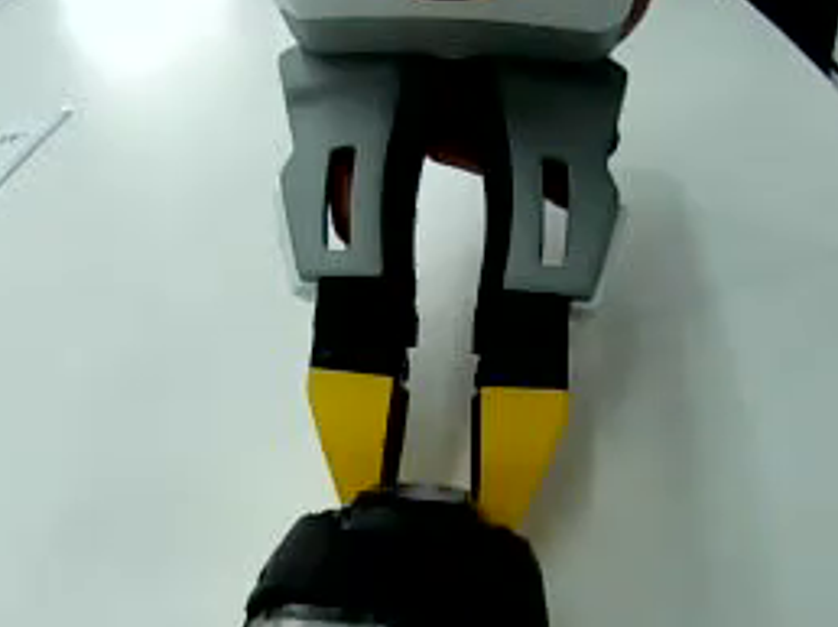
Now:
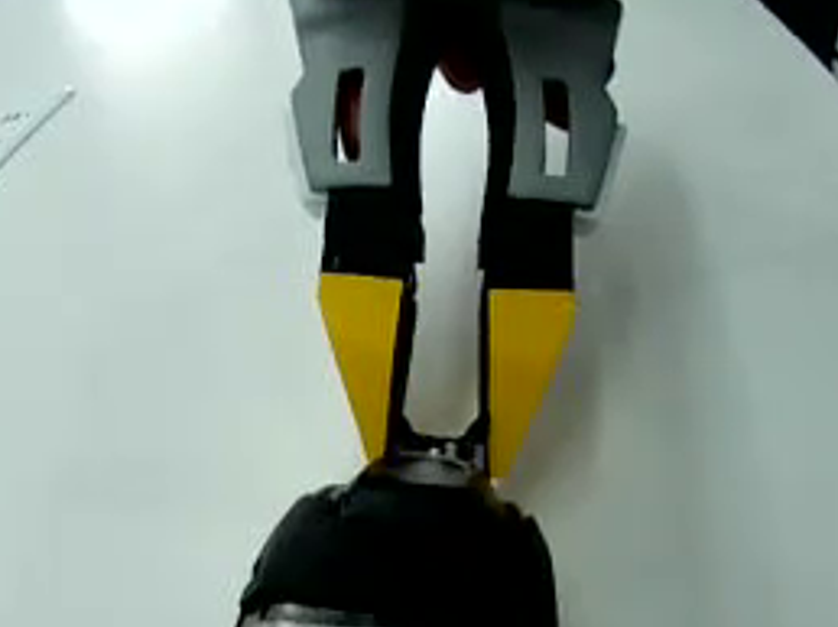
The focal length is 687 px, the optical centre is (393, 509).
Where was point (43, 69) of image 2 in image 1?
[40, 89]
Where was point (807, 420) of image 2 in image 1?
[809, 439]
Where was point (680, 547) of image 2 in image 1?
[681, 572]
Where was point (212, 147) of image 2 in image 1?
[209, 169]
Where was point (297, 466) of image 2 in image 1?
[294, 494]
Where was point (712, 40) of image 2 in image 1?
[710, 51]
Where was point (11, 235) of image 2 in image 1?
[8, 259]
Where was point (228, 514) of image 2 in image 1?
[226, 544]
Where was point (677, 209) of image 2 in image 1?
[676, 225]
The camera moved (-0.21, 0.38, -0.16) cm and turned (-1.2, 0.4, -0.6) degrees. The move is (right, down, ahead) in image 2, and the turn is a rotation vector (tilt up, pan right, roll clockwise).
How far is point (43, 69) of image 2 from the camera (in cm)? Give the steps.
Match in image 1: (40, 89)
Lens distortion: too large to triangulate
Depth by eye ≈ 41.9 cm
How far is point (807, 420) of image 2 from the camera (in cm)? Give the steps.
Match in image 1: (809, 439)
Lens distortion: too large to triangulate
Depth by eye ≈ 20.5 cm
